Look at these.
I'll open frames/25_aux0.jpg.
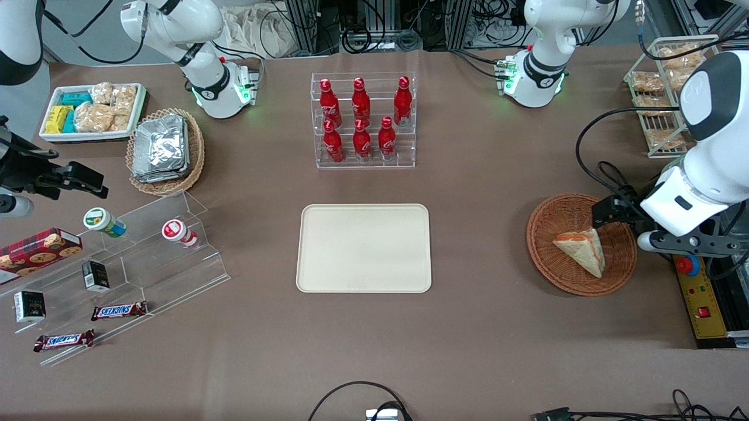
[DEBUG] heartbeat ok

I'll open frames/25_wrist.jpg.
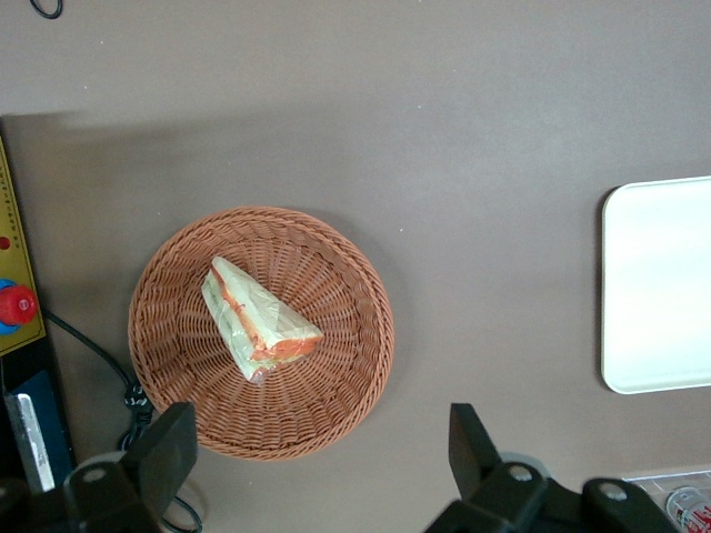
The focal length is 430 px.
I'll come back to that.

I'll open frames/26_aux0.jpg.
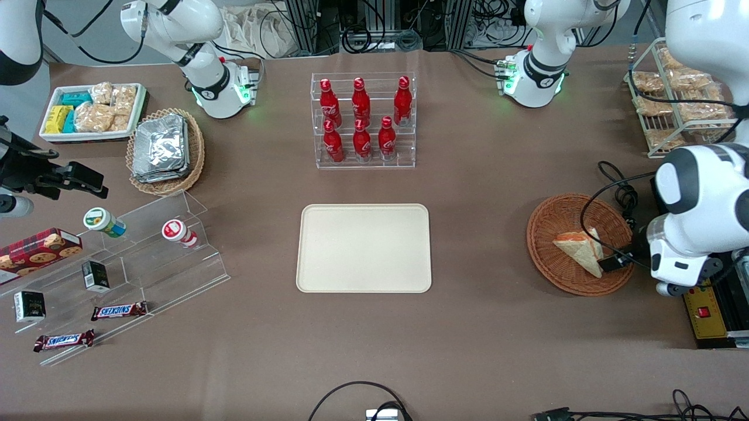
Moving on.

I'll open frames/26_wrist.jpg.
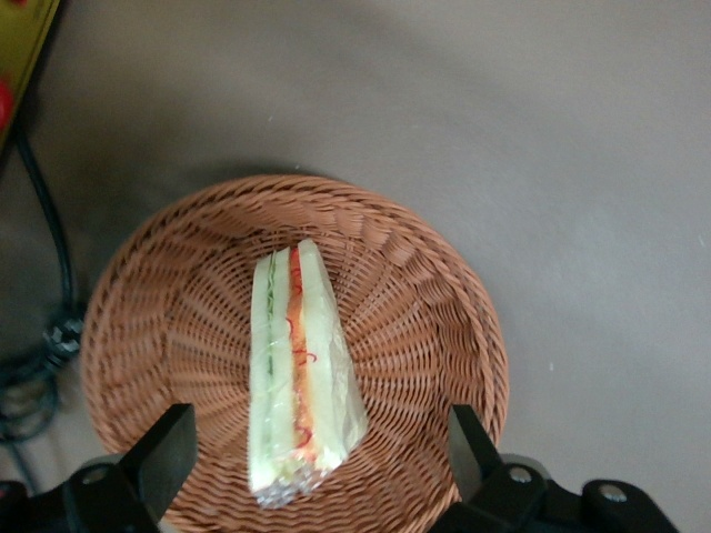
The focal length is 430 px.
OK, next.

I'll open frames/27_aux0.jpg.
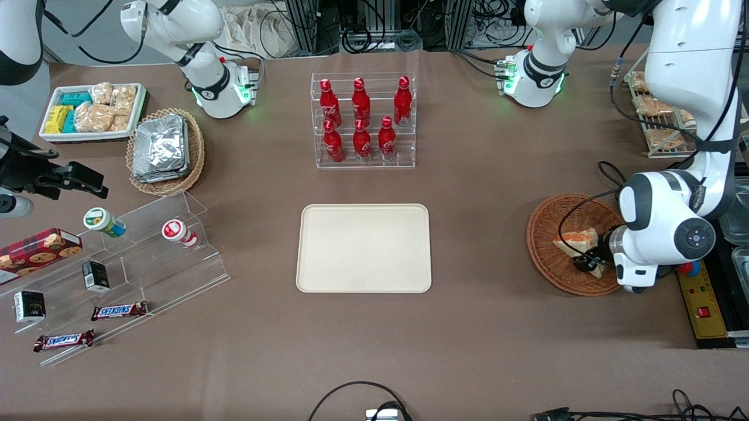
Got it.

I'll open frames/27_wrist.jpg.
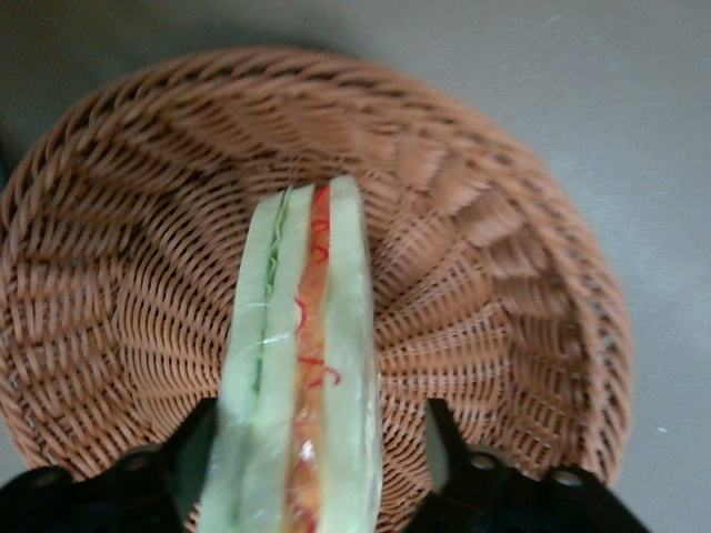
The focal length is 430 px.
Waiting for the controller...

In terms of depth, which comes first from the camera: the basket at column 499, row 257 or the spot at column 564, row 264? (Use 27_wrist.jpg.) spot at column 564, row 264
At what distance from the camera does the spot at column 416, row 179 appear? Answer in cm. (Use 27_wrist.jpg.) 18.4
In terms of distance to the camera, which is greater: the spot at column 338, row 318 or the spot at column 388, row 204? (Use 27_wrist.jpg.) spot at column 388, row 204
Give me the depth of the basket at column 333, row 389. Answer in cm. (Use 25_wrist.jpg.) 52.6
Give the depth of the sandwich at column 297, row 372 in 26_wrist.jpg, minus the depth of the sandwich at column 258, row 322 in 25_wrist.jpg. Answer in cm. -17.0
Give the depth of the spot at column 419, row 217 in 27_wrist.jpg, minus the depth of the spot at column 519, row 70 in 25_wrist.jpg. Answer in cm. -28.8
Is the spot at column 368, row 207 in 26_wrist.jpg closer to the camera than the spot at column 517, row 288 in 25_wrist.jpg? yes
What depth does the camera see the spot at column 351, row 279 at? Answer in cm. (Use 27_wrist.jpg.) 15.9
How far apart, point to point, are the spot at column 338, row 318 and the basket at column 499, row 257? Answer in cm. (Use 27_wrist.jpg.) 8.1
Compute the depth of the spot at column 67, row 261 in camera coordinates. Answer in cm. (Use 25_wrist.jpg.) 50.9
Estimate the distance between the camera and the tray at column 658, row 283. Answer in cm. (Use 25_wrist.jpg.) 52.9
